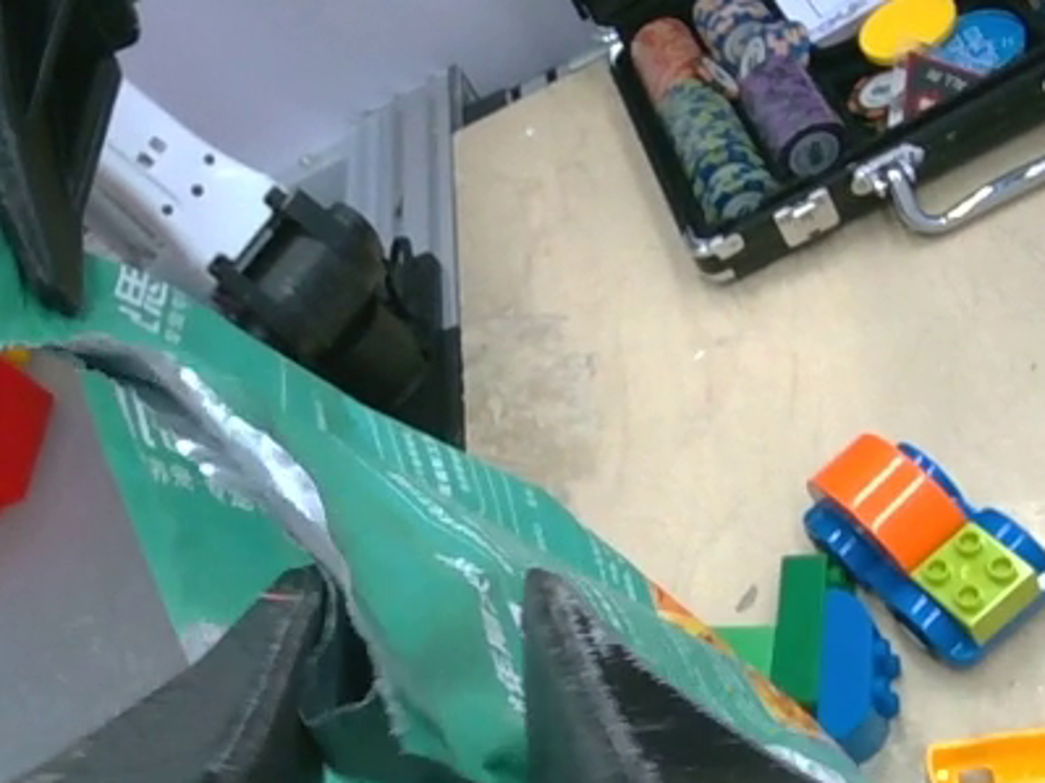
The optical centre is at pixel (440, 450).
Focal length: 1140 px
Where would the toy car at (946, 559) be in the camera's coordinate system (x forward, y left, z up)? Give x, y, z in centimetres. (43.4, -19.4, -4.2)
